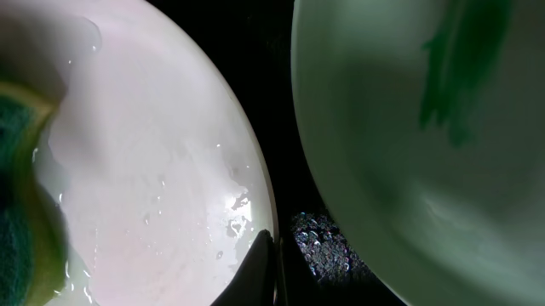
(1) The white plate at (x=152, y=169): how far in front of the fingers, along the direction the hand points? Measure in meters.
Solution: Roughly 0.036 metres.
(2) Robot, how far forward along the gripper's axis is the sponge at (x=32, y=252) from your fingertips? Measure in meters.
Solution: Roughly 0.032 metres.
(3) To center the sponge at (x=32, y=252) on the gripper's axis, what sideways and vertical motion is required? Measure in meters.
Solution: 0.120 metres to the left, 0.032 metres down.
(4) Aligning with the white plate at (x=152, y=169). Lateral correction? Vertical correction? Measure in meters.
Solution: 0.052 metres to the left, 0.013 metres up.
